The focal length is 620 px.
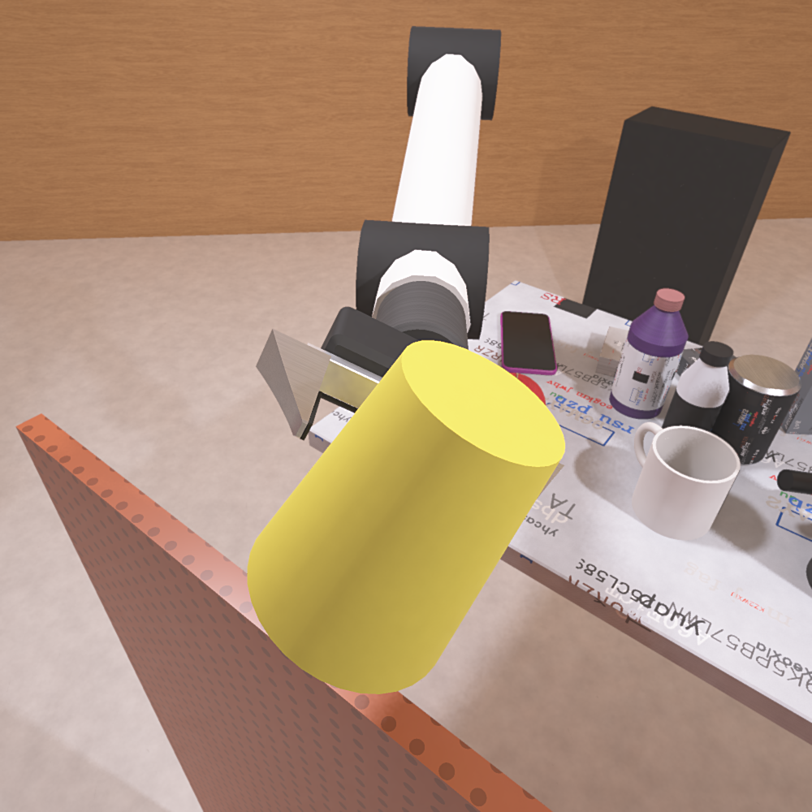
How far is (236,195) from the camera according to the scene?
3.124 meters

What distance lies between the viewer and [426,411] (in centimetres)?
18.8

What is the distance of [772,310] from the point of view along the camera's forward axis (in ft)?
9.095

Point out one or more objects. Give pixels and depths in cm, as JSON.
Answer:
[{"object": "can", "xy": [755, 404], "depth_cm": 66.9}, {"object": "mug", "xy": [678, 494], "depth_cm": 60.3}]

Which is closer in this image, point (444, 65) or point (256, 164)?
point (444, 65)

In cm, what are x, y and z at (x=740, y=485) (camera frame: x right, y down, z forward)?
(37.6, 8.9, 70.0)

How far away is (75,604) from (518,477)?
5.465ft

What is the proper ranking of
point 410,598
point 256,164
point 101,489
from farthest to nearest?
point 256,164
point 101,489
point 410,598

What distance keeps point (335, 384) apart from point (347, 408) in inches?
0.77

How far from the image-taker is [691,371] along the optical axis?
0.669 m

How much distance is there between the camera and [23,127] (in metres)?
2.816

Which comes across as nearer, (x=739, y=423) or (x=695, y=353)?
(x=739, y=423)

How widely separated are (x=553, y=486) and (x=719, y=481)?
16.9 cm

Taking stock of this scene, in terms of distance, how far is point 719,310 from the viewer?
2.443 metres

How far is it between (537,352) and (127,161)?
2.787m

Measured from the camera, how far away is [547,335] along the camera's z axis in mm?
917

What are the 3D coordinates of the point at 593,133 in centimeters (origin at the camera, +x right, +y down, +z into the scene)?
(95.1, -137.9, 315.9)

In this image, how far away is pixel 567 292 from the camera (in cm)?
285.2
